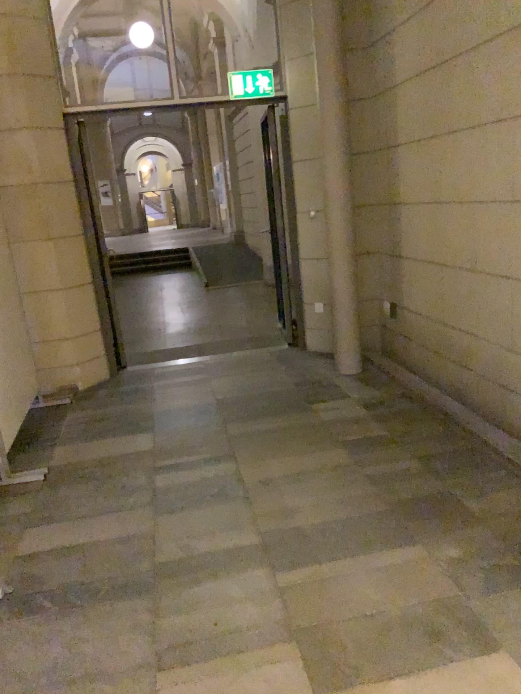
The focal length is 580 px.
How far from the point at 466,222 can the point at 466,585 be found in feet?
7.01

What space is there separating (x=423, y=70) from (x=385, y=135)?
2.29ft

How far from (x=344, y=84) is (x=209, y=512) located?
3.65m

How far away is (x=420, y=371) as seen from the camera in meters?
4.27

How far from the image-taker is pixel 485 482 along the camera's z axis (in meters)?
2.67

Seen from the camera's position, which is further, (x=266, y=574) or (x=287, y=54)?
(x=287, y=54)

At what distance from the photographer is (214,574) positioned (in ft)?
7.27

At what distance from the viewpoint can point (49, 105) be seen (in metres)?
4.34

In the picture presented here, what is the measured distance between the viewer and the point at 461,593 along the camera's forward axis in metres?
2.00

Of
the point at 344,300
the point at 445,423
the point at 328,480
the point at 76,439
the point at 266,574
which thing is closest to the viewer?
the point at 266,574

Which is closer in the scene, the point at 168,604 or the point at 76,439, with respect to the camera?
the point at 168,604

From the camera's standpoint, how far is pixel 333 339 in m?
4.83

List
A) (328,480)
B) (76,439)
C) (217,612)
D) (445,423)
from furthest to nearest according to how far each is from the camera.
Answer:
(76,439)
(445,423)
(328,480)
(217,612)

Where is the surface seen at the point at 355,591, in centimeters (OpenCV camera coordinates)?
(34, 90, 206)

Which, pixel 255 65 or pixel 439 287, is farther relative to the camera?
pixel 255 65

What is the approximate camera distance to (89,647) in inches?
75.4

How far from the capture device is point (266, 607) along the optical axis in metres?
2.02

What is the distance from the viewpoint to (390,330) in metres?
4.74

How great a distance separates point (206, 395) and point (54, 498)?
152 centimetres

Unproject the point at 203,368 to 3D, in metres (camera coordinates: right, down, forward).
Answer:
(-0.47, 0.25, 4.88)

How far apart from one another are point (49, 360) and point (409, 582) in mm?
3377

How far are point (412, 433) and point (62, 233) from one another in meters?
3.02

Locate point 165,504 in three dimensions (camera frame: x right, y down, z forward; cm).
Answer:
(-45, 79, 278)
